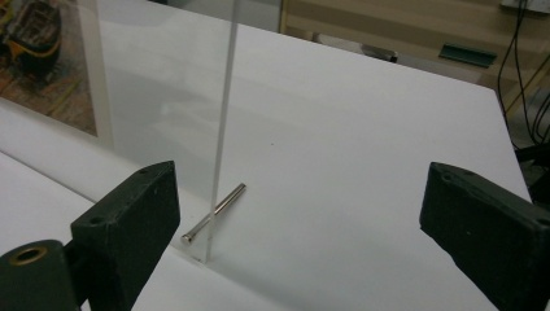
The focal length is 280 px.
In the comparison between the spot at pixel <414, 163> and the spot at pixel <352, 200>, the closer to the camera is the spot at pixel <352, 200>.
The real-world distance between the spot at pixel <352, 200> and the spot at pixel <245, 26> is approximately 17.0 inches.
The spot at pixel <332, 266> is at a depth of 7.3 inches.
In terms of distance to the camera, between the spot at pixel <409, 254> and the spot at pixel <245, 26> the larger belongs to the spot at pixel <245, 26>.
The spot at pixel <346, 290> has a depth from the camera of 6.8 inches.
